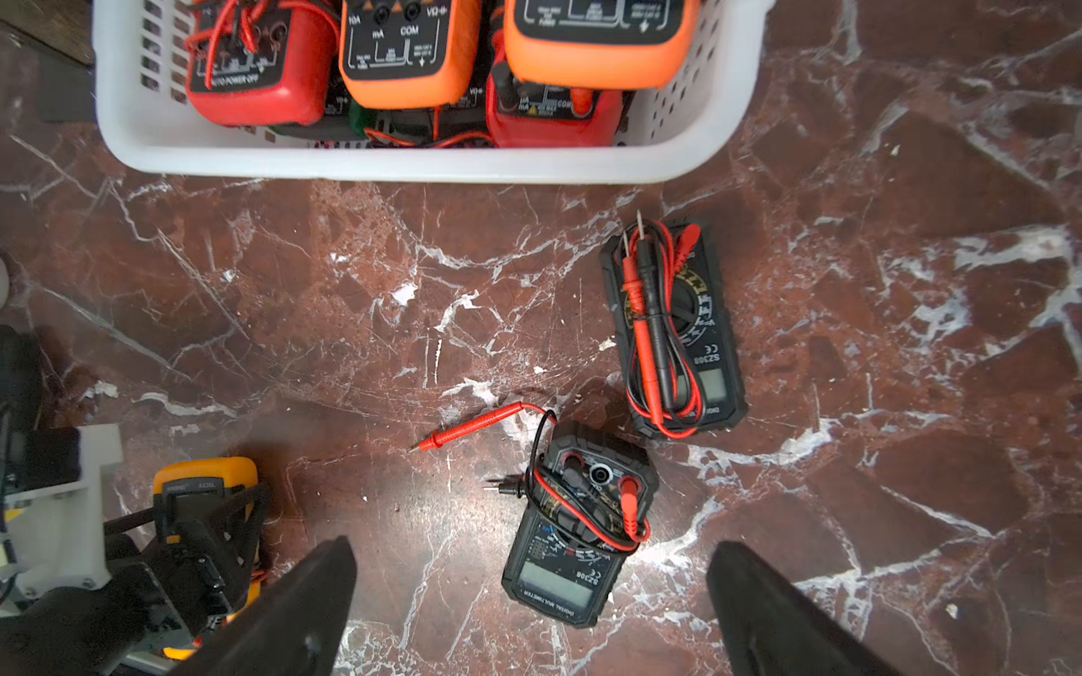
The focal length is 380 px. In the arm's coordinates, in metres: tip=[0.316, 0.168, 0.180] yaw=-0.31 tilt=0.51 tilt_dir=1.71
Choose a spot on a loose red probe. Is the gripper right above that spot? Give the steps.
Loose red probe: pixel (474, 423)
Going straight down, the gripper lands at: (583, 430)
Gap right in the picture ≈ -0.081 m
Gap up in the picture ≈ -0.007 m
Picture right, in the arm's axes = (cos(yaw), sin(yaw)) = (cos(-0.31), sin(-0.31)) = (0.952, -0.305)
Picture up, in the arm's axes = (-sin(yaw), cos(yaw)) = (0.305, 0.952)
Move = gap right × picture right + gap up × picture up = -0.081 × (0.952, -0.305) + (-0.007) × (0.305, 0.952) = (-0.079, 0.018) m
Goal = tip + move = (0.316, 0.168) + (-0.079, 0.018) = (0.237, 0.186) m
Length of the move = √((-0.079)² + 0.018²) = 0.081 m
Lined up (within 0.02 m)? 0.081 ≥ 0.02, so no
